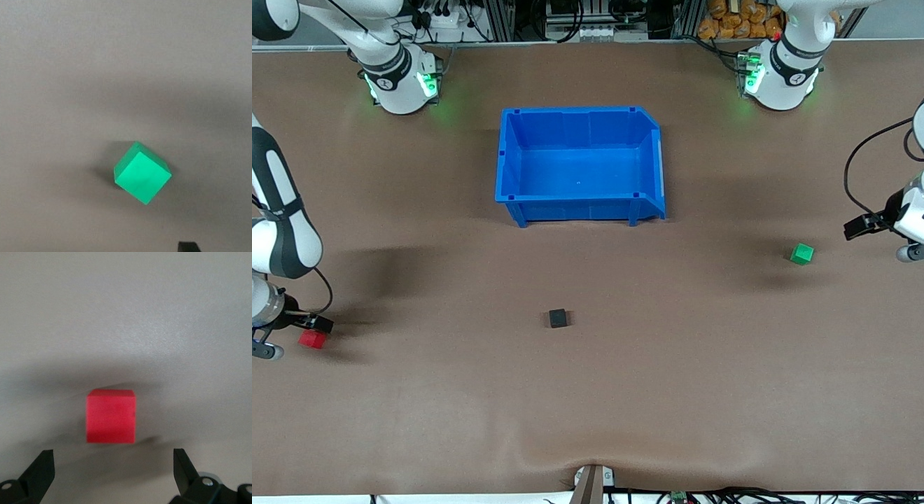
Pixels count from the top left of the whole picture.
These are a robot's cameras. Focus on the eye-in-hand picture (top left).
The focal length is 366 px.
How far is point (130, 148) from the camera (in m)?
0.321
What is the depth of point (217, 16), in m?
0.294
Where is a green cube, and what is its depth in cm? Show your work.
Position in the image: (143, 171)
Edge pixels: (121, 157), (160, 188)
Span in the image = √((160 − 121)² + (188 − 157)²) = 50 px
Real span ≈ 4.2 cm
Depth = focal length × real span ÷ span in the image = 366 × 4.2 ÷ 50 = 30.7 cm
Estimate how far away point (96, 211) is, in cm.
33.6
